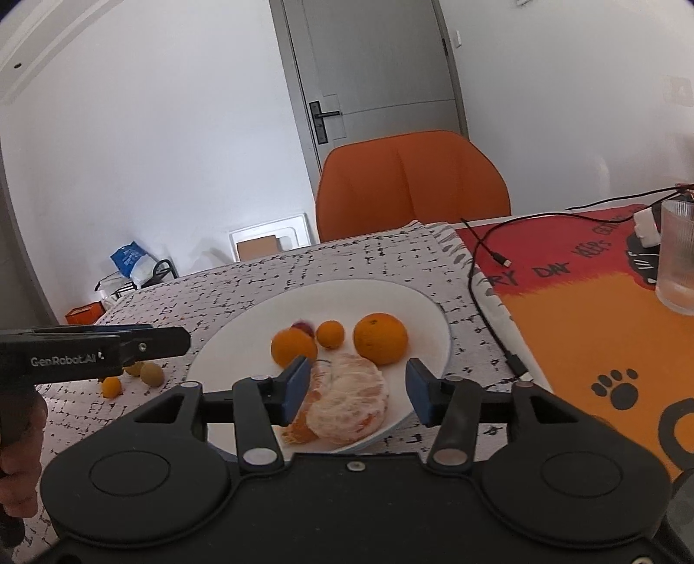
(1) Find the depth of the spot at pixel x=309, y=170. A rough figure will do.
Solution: 64 in
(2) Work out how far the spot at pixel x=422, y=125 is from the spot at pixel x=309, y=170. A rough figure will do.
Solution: 26 in
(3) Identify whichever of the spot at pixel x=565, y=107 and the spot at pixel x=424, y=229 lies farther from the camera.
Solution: the spot at pixel x=565, y=107
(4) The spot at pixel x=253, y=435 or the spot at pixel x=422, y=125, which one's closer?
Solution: the spot at pixel x=253, y=435
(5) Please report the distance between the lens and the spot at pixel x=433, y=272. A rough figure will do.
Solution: 15 in
